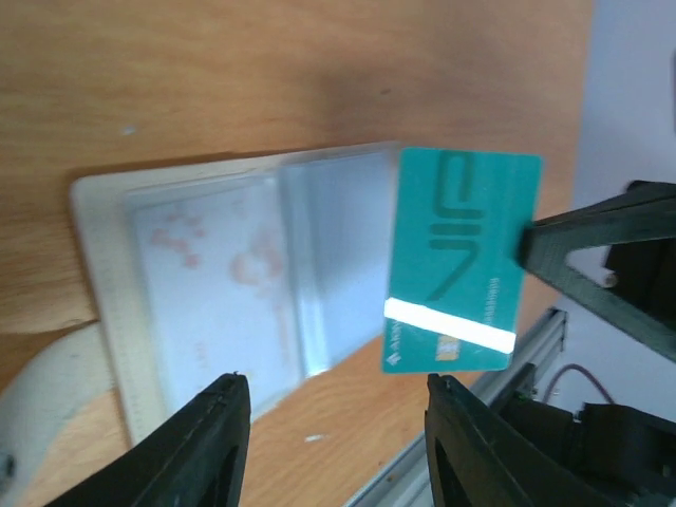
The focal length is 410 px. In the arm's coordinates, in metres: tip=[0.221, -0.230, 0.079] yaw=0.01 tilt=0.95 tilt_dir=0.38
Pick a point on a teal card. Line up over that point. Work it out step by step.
Teal card: pixel (466, 203)
Where the gripper would land: (178, 332)
Error right in the image ≈ 0.073 m
Error up in the image ≈ 0.043 m
Image right, in the arm's axes = (cos(yaw), sin(yaw)) = (cos(0.01), sin(0.01)) = (1.000, 0.010)
Image up, in the arm's axes = (-sin(yaw), cos(yaw)) = (-0.010, 1.000)
Move = error right * image right + error up * image up = 0.073 * (1.000, 0.010) + 0.043 * (-0.010, 1.000) = (0.073, 0.044) m
New position = tip + move = (0.221, -0.230) + (0.073, 0.044) = (0.294, -0.186) m
Distance to move = sqrt(0.073^2 + 0.044^2) = 0.085 m
Already lined up (within 0.02 m)? 0.085 >= 0.02, so no
